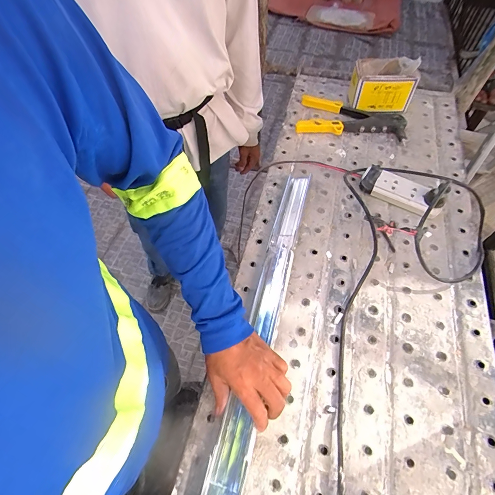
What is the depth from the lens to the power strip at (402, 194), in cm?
62.3
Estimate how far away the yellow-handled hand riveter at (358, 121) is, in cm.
74.9
